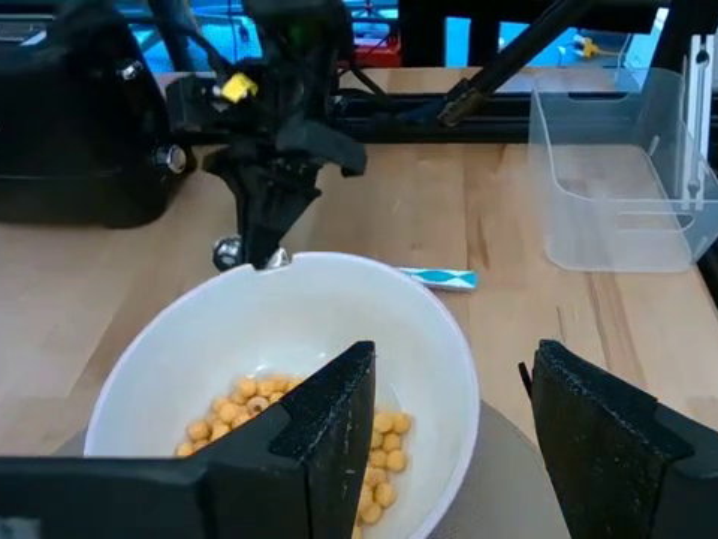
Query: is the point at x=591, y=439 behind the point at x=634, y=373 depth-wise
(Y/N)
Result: N
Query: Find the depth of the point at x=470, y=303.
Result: 37.2 centimeters
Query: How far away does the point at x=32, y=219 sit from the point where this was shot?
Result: 48.4 centimeters
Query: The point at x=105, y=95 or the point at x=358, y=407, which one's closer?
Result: the point at x=358, y=407
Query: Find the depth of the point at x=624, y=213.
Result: 33.4 centimeters
